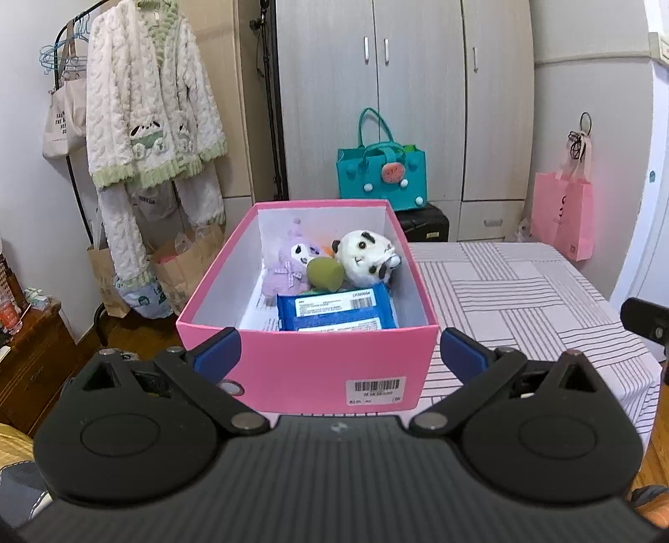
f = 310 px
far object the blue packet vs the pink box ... the blue packet
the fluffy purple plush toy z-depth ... 391 mm
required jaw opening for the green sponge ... 45 mm
